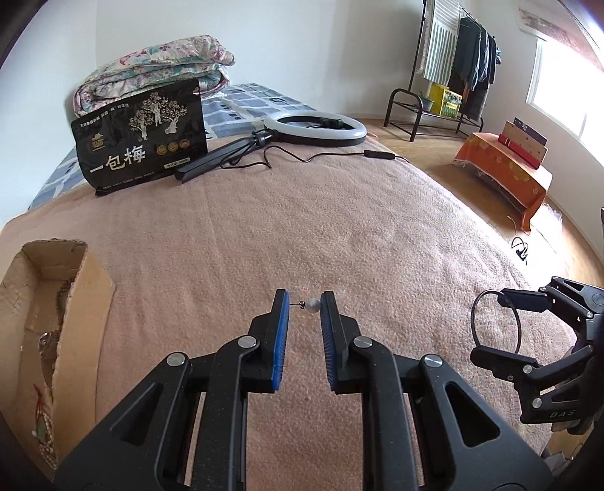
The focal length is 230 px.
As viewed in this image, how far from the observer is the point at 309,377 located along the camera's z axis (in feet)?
0.508

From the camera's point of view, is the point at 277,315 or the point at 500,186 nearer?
the point at 277,315

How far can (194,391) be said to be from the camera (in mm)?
61

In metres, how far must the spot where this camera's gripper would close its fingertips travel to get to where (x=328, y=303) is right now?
0.026

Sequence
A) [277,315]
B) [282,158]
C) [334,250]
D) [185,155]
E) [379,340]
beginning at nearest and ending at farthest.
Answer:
[277,315], [379,340], [334,250], [185,155], [282,158]

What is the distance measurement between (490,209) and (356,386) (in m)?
1.455

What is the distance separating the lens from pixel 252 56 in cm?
114.6

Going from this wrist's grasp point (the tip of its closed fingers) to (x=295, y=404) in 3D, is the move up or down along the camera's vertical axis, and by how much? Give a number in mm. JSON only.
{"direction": "down", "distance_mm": 86}

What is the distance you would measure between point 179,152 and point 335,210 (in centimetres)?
26.5

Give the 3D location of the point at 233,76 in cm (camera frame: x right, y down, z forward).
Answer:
(-45.1, -104.1, 119.4)

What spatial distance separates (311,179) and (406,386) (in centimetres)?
32.5

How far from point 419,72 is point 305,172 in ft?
5.738

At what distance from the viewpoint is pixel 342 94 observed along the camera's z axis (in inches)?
64.43

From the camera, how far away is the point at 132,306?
17.5 centimetres

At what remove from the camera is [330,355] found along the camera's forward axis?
0.076 m

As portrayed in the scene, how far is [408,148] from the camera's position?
1443 millimetres

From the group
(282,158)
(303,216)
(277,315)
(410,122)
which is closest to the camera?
(277,315)

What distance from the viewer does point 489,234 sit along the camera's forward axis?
306 mm

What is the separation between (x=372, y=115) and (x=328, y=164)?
190.1cm

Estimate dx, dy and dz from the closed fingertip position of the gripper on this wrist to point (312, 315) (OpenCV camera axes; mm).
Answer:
(8, 32, 63)

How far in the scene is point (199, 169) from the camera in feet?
1.100

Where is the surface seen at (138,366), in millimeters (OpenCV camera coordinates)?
(-138, 108, 136)

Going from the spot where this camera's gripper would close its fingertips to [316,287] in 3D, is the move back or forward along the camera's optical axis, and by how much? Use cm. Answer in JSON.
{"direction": "forward", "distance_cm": 8.6}

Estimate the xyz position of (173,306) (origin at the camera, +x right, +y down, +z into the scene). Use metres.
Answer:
(-0.119, 0.063, 0.184)

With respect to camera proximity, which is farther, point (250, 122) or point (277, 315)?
point (250, 122)

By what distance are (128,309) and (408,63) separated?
252.4cm

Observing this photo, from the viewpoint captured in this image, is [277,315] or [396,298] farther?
[396,298]
